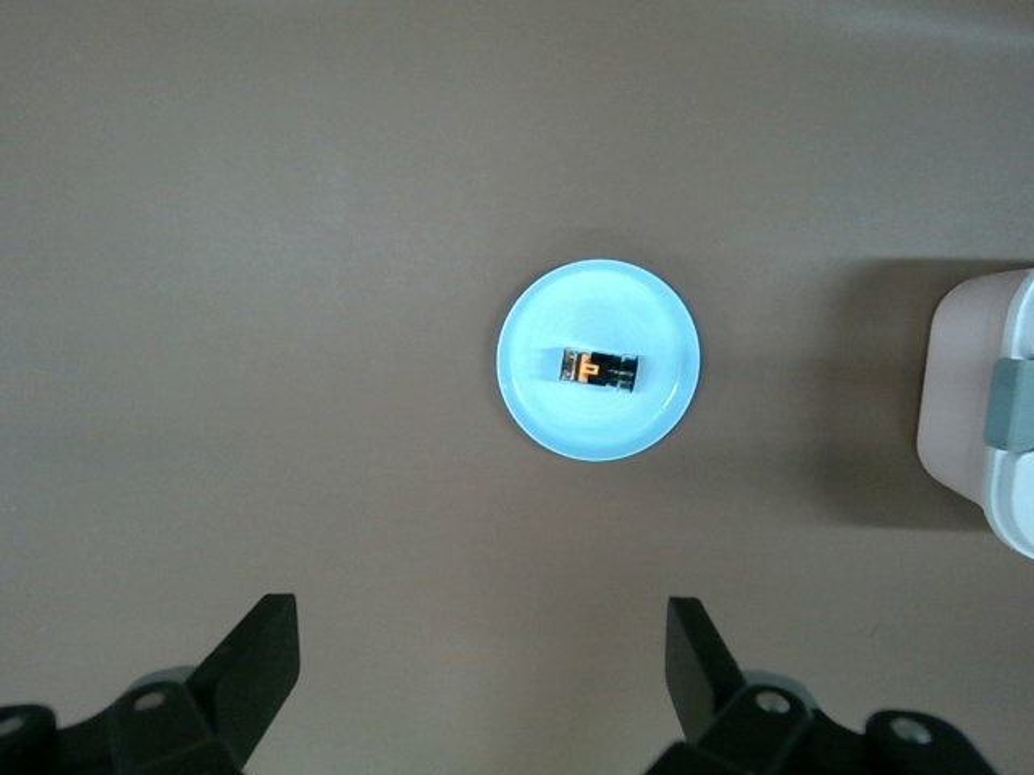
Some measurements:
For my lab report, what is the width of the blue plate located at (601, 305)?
18.6 cm
